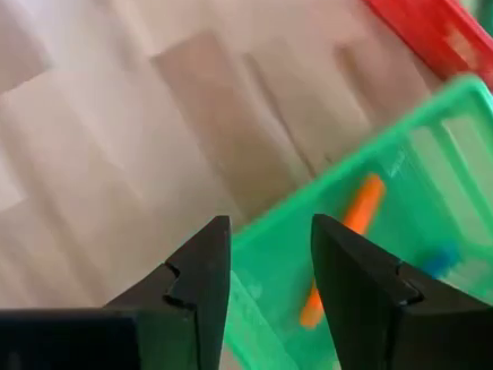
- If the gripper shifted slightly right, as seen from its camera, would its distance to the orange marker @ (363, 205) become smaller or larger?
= smaller
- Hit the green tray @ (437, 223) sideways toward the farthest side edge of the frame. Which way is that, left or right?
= left
